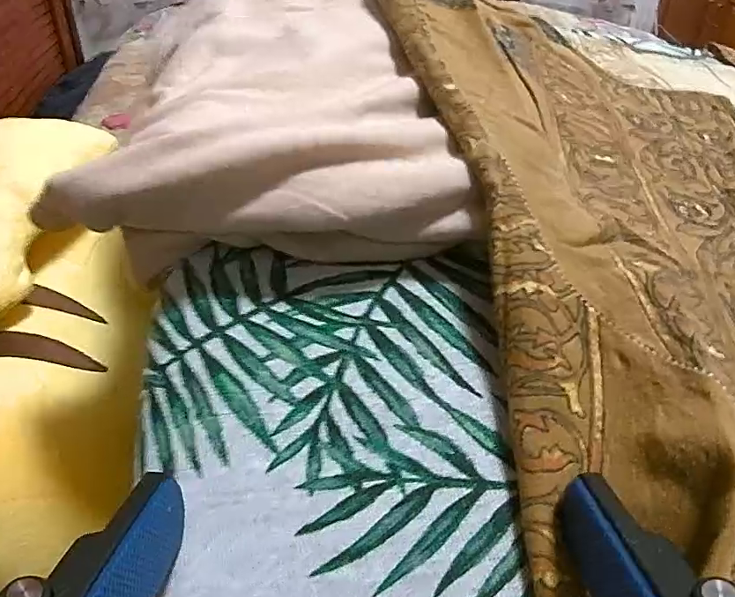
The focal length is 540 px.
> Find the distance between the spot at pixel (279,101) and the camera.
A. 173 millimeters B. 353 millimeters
A.
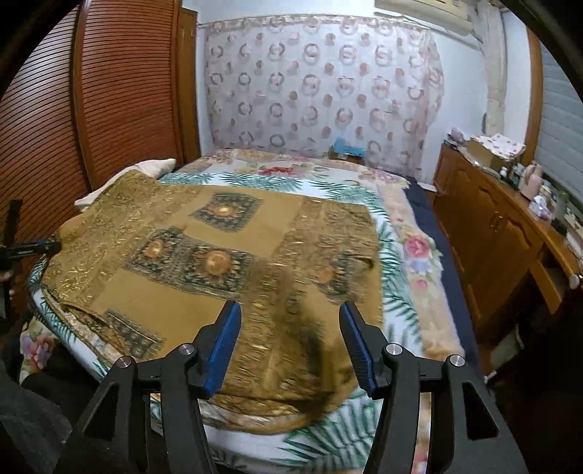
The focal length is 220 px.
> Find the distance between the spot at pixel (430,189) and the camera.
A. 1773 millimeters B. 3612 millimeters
A.
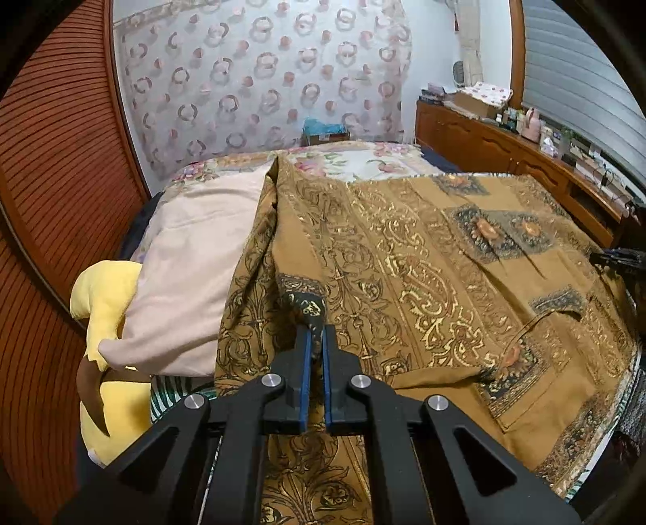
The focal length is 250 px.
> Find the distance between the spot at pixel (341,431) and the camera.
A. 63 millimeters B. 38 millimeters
A.
